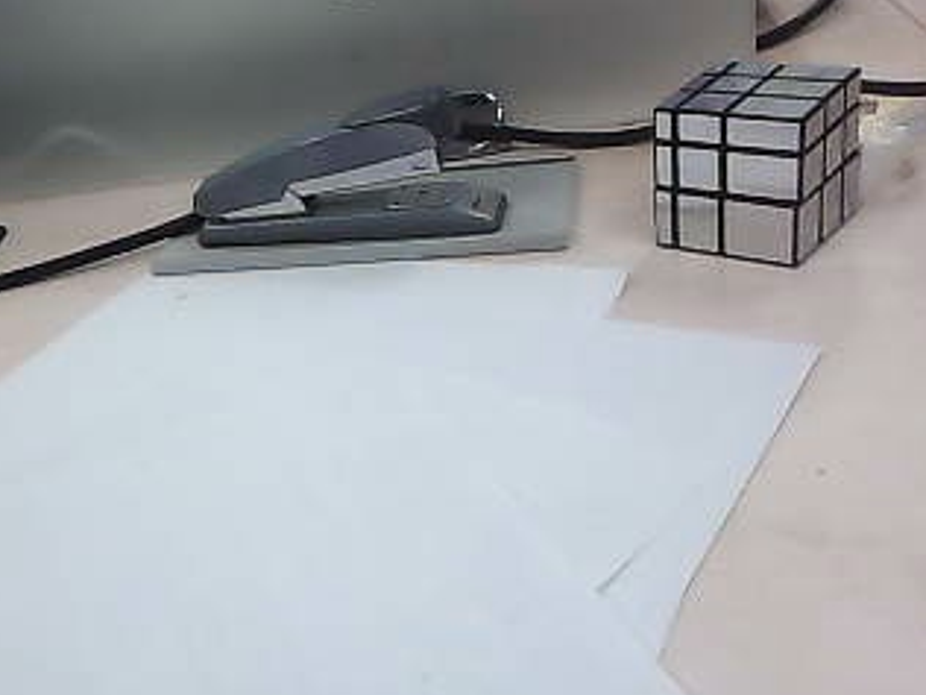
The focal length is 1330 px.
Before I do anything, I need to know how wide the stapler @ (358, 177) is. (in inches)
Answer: Best guess: 2.0 inches.
